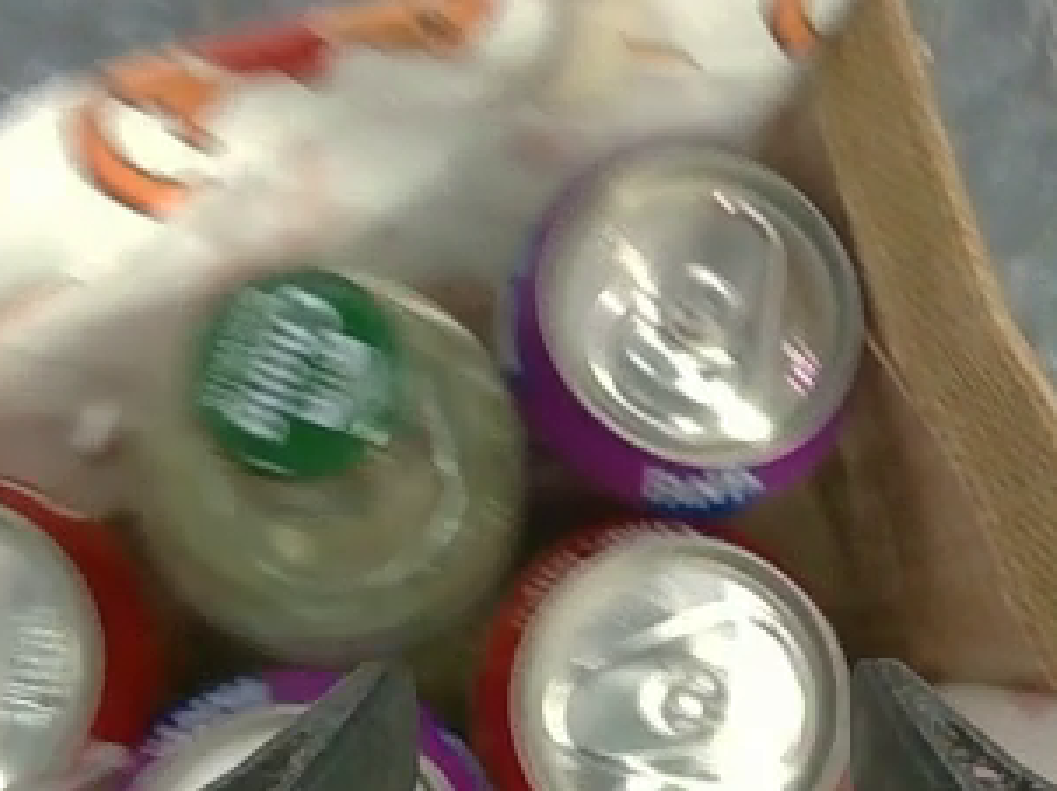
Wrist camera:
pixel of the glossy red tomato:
no glossy red tomato in view
the purple can near (691, 323) breadth:
5.9 cm
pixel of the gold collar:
not in view
green-capped bottle pixel:
(316, 453)
red can (x, y):
(666, 715)
